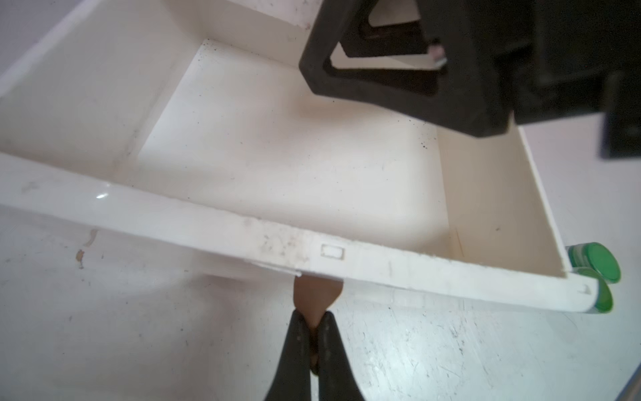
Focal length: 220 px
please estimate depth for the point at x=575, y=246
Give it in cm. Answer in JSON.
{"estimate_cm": 20.5}
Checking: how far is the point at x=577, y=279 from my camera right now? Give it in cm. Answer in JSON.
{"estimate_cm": 10.9}
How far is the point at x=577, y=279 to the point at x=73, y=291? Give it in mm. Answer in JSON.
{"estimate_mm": 263}
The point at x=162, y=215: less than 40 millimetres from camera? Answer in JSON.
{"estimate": false}
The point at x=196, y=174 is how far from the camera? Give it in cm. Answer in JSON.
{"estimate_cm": 15.4}
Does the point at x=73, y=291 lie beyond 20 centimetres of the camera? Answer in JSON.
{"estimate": false}
